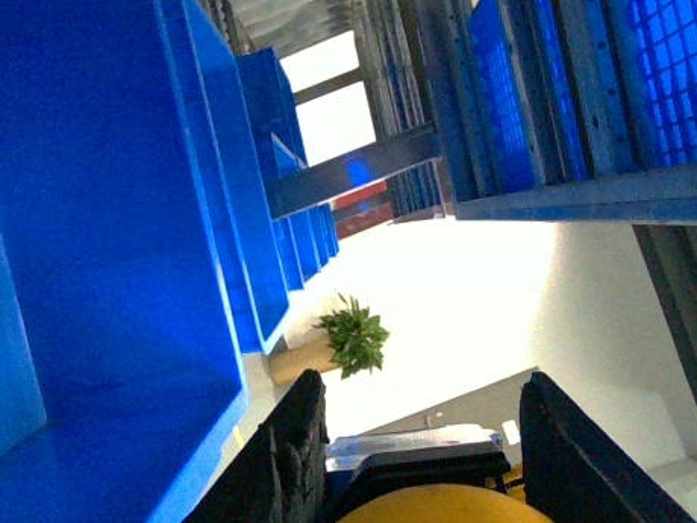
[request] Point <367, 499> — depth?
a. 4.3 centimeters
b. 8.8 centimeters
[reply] b
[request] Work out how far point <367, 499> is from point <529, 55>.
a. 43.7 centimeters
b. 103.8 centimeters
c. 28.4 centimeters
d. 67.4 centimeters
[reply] d
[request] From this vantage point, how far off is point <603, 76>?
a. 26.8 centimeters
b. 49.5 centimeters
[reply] b
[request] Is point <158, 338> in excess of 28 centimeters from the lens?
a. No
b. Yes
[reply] b
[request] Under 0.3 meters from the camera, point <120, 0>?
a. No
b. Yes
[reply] a
